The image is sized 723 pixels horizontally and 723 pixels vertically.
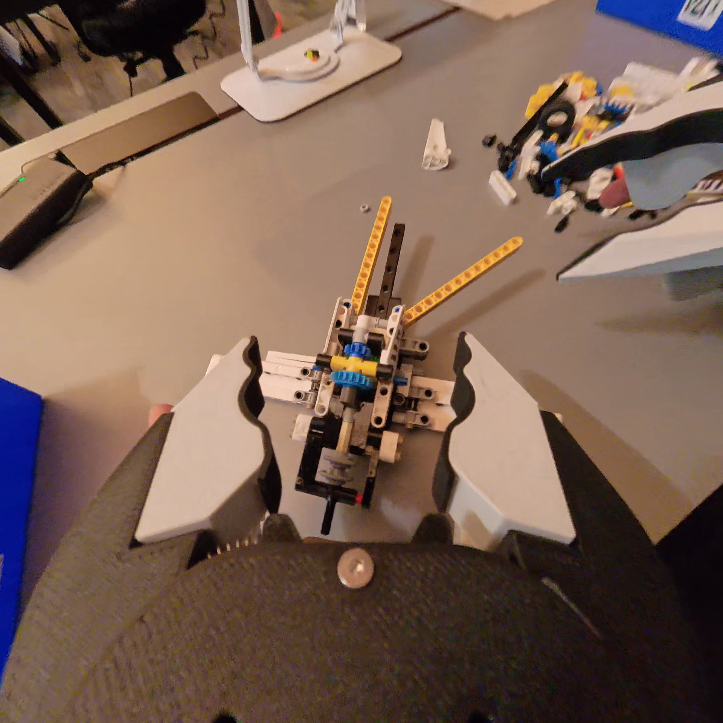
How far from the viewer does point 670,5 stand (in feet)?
1.121

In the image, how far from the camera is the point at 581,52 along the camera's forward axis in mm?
367

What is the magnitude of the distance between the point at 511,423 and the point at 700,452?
6.89 inches

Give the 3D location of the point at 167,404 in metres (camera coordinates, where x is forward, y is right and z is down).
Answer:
(0.220, -0.141, 0.032)

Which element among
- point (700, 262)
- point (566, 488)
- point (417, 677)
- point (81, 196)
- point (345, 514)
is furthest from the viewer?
point (81, 196)

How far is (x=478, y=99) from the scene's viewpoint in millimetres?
349

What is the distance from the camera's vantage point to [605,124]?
0.289 meters

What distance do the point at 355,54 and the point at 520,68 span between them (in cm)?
22.3

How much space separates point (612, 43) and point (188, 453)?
0.610 meters

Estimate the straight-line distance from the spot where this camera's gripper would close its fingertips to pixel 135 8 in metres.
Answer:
2.154

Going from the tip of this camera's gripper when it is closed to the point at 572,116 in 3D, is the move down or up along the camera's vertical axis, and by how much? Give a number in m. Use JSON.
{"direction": "up", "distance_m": 0.213}

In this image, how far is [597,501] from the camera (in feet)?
0.212

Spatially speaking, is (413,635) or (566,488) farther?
(566,488)

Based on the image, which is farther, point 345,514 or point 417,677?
point 345,514

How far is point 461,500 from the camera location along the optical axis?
0.069 m

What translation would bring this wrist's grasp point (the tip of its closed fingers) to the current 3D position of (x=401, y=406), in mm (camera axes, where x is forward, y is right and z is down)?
(33, 24, 42)

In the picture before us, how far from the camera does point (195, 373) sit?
0.761ft

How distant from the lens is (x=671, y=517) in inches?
6.24

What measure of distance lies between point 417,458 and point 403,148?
32.0 cm

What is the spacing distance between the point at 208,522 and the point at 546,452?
78 mm

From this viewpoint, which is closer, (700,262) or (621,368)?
(700,262)

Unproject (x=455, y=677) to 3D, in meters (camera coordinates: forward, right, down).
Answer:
(0.040, 0.012, 0.041)

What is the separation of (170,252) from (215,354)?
13.7 centimetres

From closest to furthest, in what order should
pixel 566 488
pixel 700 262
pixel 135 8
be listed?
pixel 566 488 → pixel 700 262 → pixel 135 8

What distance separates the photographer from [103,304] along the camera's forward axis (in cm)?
27.6

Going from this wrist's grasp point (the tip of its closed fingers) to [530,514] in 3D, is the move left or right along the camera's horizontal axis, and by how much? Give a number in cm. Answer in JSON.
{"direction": "right", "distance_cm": 3.5}

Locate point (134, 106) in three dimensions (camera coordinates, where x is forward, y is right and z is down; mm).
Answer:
(445, -333, -375)
